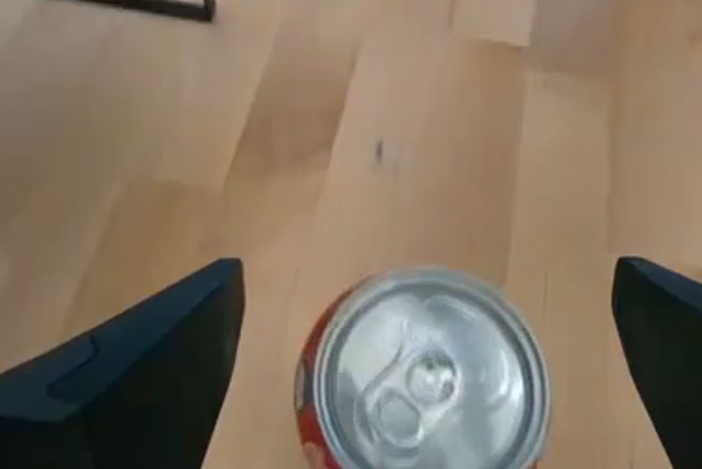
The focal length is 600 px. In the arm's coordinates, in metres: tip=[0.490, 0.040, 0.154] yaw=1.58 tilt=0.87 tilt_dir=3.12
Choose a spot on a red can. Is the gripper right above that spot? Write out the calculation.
Red can: at (419, 384)
Spot straight below the gripper: (402, 336)
Offset right in the picture: about 0.004 m
Offset up in the picture: about -0.011 m
Picture right, in the arm's axes = (cos(yaw), sin(yaw)) = (cos(1.58), sin(1.58)) = (-0.009, 1.000)
Picture up, in the arm's axes = (-sin(yaw), cos(yaw)) = (-1.000, -0.009)
Move = offset right * picture right + offset up * picture up = 0.004 * (-0.009, 1.000) + (-0.011) * (-1.000, -0.009) = (0.011, 0.004) m
New position = tip + move = (0.490, 0.040) + (0.011, 0.004) = (0.501, 0.044) m
Length of the move = sqrt(0.011^2 + 0.004^2) = 0.012 m
Lined up (within 0.02 m)? 0.012 < 0.02, so yes
